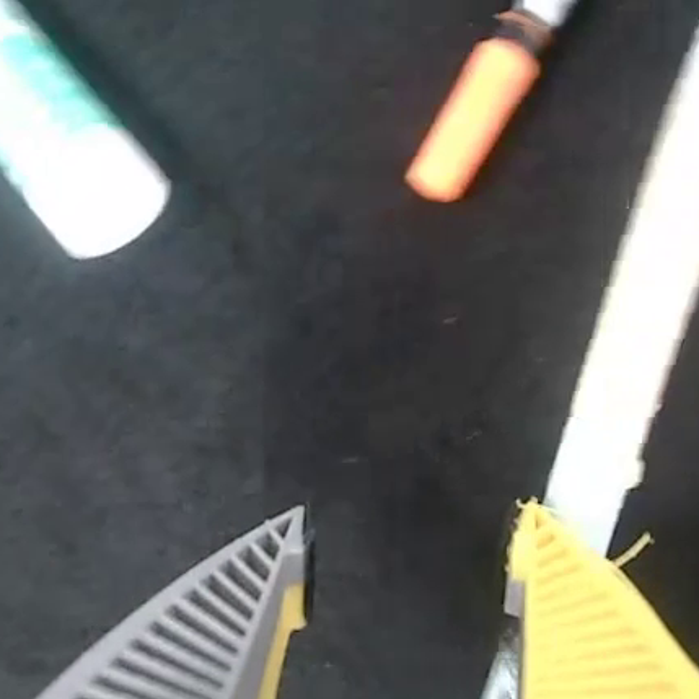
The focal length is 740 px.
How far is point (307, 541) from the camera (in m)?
0.117
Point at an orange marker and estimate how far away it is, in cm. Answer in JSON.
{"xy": [501, 72], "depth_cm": 12.5}
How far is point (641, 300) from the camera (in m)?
0.133
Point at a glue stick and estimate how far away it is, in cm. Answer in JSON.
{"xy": [59, 142], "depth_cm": 12.6}
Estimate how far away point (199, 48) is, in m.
0.143
